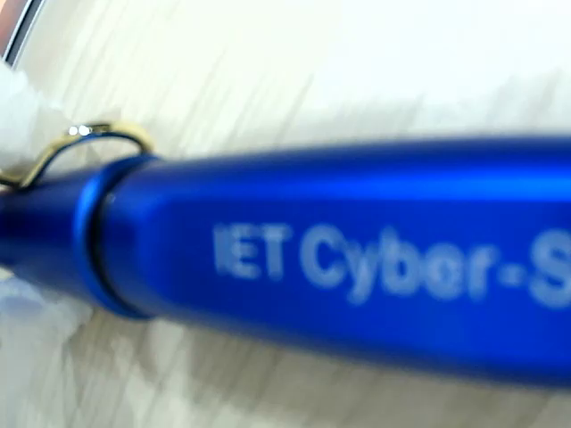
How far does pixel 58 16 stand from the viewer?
10.1 centimetres

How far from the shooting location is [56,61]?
0.094 metres

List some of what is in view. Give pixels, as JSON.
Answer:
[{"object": "thin metal clip", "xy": [59, 145]}, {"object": "blue pen", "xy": [338, 259]}]

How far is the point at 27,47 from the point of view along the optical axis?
0.382ft
